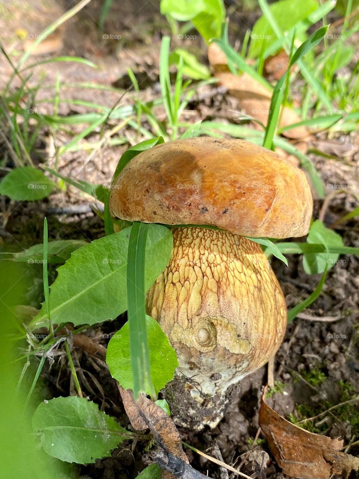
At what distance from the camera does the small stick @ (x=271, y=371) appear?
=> 25.4 cm
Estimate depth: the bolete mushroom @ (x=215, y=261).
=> 21.2 cm
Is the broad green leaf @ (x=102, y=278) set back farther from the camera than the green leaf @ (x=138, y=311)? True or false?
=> true
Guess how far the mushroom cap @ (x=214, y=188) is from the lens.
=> 18.8 cm
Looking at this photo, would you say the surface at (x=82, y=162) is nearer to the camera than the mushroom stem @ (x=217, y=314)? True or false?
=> false
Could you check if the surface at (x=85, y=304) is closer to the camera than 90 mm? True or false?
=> false
